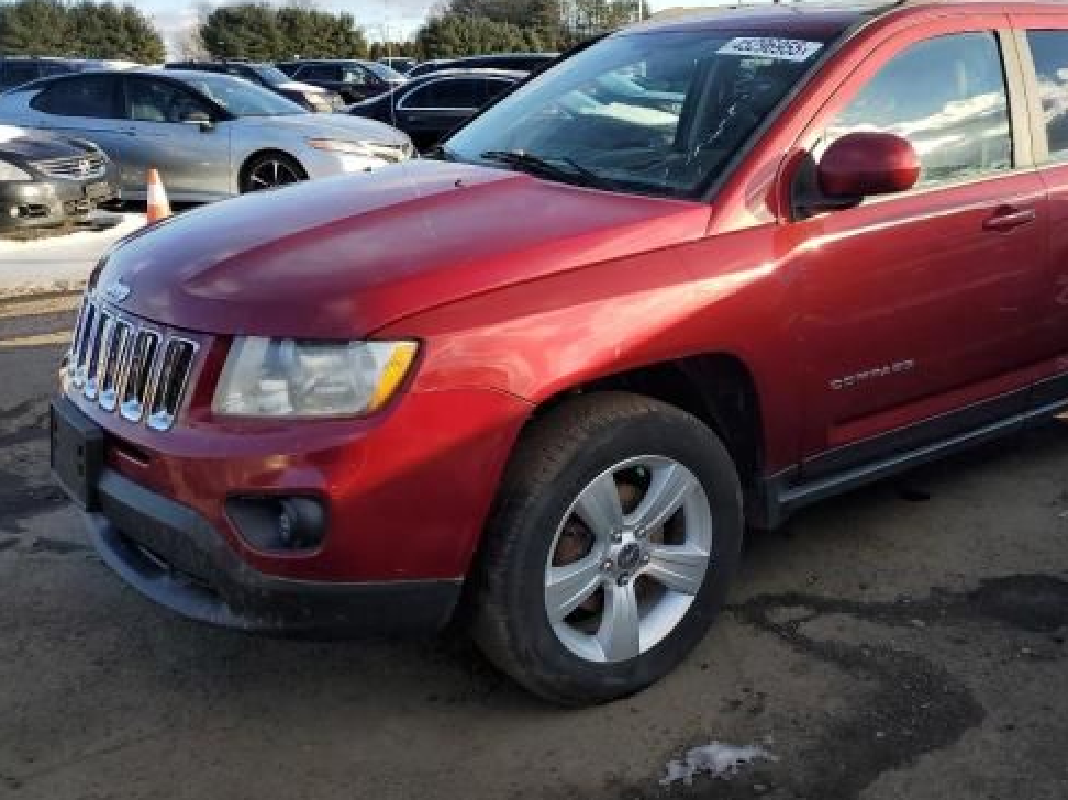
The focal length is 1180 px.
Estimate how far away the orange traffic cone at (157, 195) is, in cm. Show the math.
Edge pixels: (154, 167), (159, 221)
True size ≈ 32.3 cm
Size in pixels = √((159 - 154)² + (221 - 167)²) = 54 px
Distance = focal length · true size / size in pixels = 1180 · 32.3 / 54 = 705.8 cm
